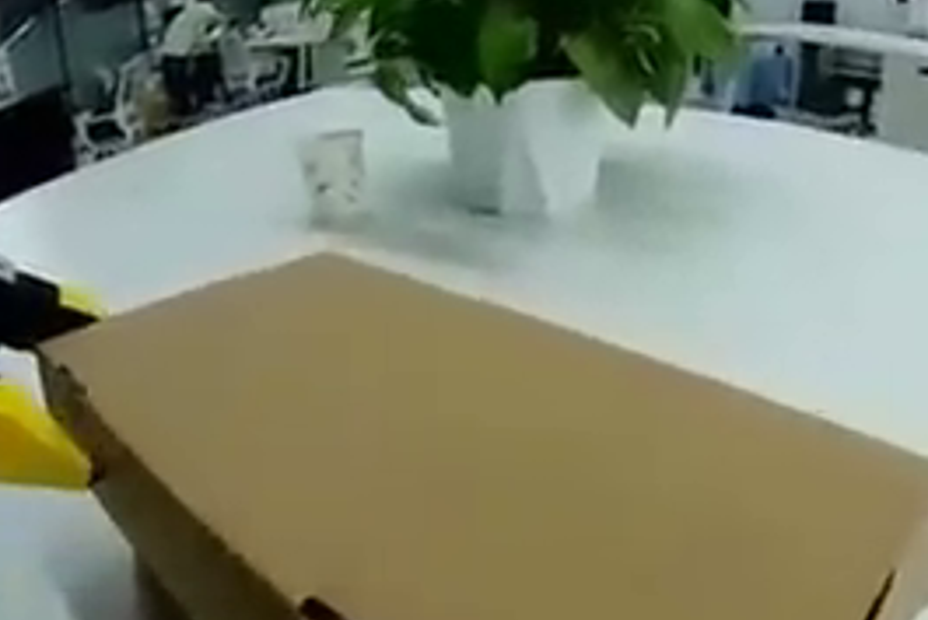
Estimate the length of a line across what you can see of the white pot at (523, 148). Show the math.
True size: about 14.4 cm
Edges: (451, 162), (604, 140)
Apparent size = sqrt((604 - 451)^2 + (162 - 140)^2) = 155 px
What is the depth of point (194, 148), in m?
1.162
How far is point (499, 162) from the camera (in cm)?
63.0
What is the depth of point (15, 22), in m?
4.268
